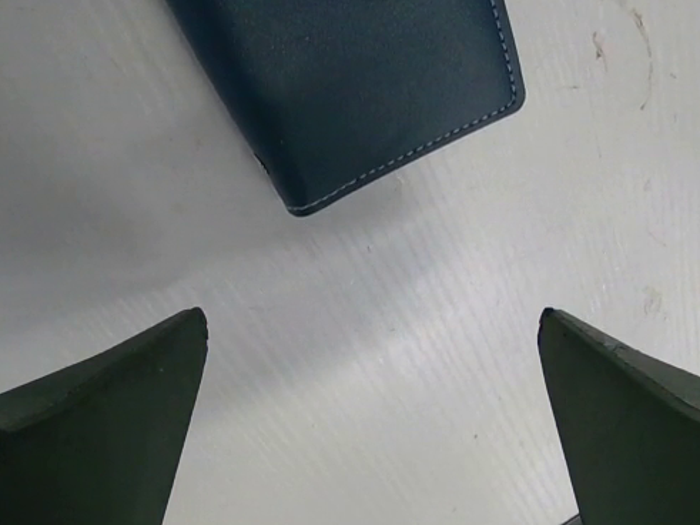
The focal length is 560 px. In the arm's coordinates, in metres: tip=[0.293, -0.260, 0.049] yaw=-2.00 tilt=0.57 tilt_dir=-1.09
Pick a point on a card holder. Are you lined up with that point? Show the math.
Card holder: at (355, 52)
Where the gripper would land: (327, 271)
Error right in the image ≈ 0.005 m
Error up in the image ≈ 0.066 m
Image right, in the arm's axes = (cos(yaw), sin(yaw)) = (cos(-2.00), sin(-2.00)) = (-0.416, -0.909)
Image up, in the arm's axes = (-sin(yaw), cos(yaw)) = (0.909, -0.416)
Move = error right × image right + error up × image up = 0.005 × (-0.416, -0.909) + 0.066 × (0.909, -0.416) = (0.058, -0.032) m
Target = tip + move = (0.293, -0.260) + (0.058, -0.032) = (0.351, -0.292) m
Length of the move = √(0.058² + (-0.032)²) = 0.066 m
Lined up (within 0.02 m)? 0.066 ≥ 0.02, so no
